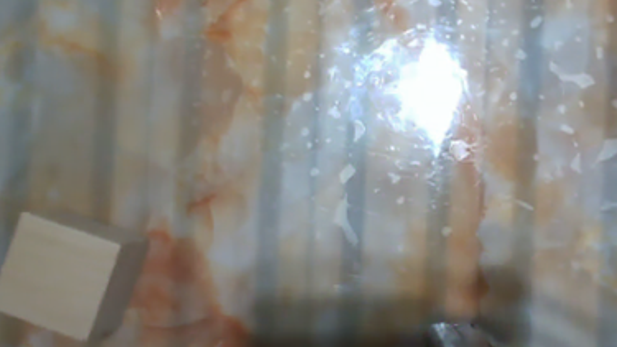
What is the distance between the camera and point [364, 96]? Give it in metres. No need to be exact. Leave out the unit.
0.40
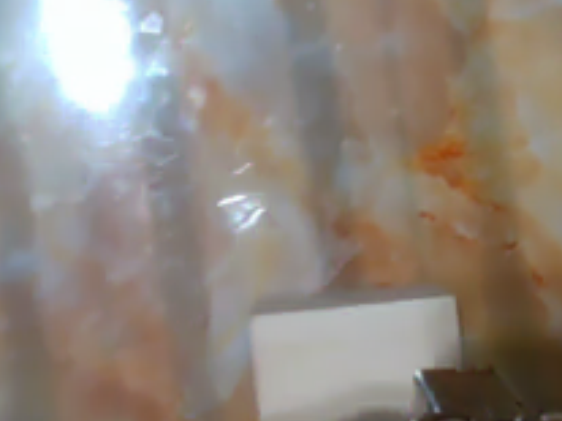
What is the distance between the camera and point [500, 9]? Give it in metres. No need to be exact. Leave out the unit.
0.35
